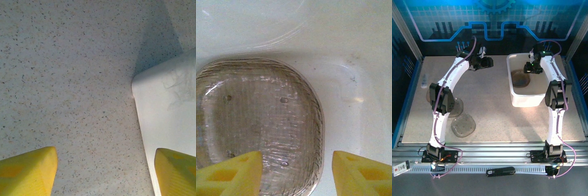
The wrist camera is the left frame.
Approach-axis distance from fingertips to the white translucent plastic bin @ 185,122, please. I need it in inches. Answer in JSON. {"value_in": 3.8}
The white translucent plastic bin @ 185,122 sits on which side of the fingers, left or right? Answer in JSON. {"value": "right"}
